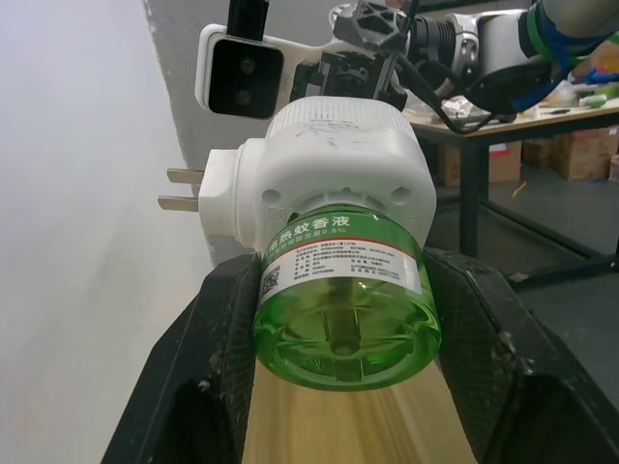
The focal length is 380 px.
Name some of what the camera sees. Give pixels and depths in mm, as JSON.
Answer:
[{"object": "bottle", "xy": [343, 291], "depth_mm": 72}]

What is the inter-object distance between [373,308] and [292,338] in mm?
18

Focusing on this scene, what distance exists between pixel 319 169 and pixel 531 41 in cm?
28.9

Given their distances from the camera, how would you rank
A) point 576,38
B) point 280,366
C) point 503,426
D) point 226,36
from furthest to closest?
point 576,38, point 226,36, point 280,366, point 503,426

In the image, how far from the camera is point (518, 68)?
0.978ft

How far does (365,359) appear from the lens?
83mm

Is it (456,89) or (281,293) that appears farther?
(456,89)

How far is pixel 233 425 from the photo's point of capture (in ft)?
0.21

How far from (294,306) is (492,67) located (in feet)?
1.02

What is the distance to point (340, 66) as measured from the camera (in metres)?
0.20

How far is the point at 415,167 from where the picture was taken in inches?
3.81

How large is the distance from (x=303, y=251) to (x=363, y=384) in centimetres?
3.4

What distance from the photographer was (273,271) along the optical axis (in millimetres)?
82

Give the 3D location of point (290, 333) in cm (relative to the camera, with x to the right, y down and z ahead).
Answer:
(-0.3, 2.1, 7.8)

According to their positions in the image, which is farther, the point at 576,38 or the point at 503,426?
the point at 576,38

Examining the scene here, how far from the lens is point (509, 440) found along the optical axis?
63mm

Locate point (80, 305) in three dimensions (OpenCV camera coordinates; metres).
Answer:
(-0.171, 0.057, 0.293)

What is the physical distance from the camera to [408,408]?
0.35 m
